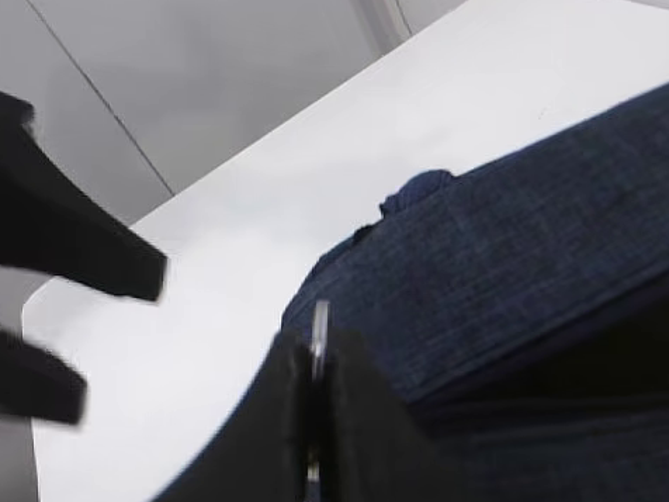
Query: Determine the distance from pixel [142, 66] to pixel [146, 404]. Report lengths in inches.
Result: 26.5 in.
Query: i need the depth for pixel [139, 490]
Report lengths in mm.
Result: 443 mm.
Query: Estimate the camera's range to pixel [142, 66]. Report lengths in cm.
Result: 102.5 cm.
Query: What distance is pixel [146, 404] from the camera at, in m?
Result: 0.496 m.
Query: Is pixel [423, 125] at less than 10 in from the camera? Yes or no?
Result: No.
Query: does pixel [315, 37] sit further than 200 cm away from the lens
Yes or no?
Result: No.
